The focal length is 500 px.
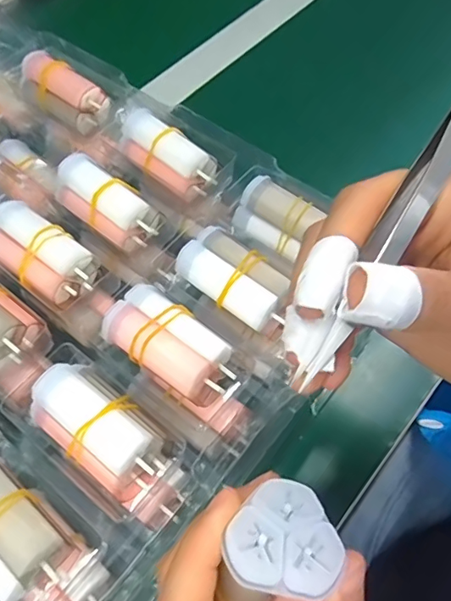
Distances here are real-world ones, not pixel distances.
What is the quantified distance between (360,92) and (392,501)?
31.05 inches

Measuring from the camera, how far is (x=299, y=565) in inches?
5.63

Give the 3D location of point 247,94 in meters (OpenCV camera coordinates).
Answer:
(0.045, -0.431, 1.059)

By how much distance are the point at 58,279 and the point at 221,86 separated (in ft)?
2.980

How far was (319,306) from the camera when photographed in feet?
0.500

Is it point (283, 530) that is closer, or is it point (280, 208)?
point (283, 530)

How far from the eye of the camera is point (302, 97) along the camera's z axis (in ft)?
3.316

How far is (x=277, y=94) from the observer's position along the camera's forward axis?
3.387 feet

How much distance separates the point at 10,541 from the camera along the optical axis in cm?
19.5

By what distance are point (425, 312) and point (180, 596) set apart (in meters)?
0.110

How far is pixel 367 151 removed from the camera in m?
1.037

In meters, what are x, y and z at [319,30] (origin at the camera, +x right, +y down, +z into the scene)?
(0.165, -0.473, 0.893)

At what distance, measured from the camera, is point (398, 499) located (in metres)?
0.409

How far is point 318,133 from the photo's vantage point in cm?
106.3

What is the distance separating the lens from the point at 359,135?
1.021 meters

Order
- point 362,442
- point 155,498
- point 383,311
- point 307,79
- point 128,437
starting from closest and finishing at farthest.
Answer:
point 383,311, point 128,437, point 155,498, point 362,442, point 307,79

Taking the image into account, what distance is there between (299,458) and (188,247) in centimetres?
16.6

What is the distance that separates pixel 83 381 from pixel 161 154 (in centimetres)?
15.3

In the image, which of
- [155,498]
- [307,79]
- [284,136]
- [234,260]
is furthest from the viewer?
[284,136]

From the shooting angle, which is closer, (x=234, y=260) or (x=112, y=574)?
(x=112, y=574)

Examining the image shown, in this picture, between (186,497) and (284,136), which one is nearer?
(186,497)

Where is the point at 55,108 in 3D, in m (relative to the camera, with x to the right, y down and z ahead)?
(-0.115, -0.129, 0.341)

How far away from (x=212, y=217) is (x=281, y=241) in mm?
71
